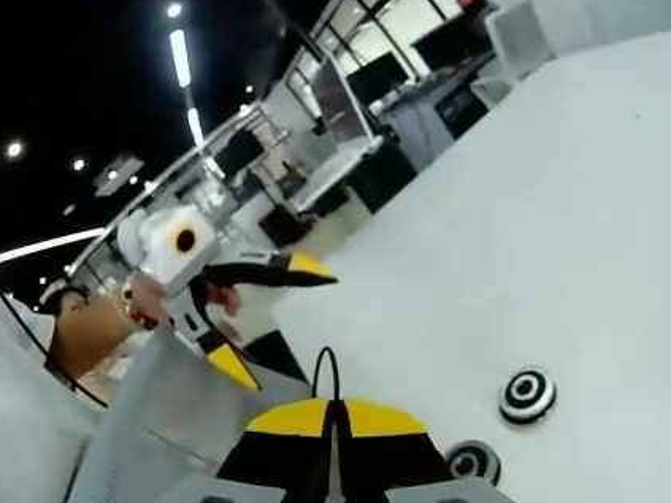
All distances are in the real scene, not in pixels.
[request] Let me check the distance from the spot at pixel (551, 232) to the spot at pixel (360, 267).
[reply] 31 cm
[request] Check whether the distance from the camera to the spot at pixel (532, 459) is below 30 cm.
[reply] Yes
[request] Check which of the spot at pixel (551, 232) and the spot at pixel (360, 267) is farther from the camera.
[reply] The spot at pixel (360, 267)
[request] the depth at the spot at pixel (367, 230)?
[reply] 67 cm
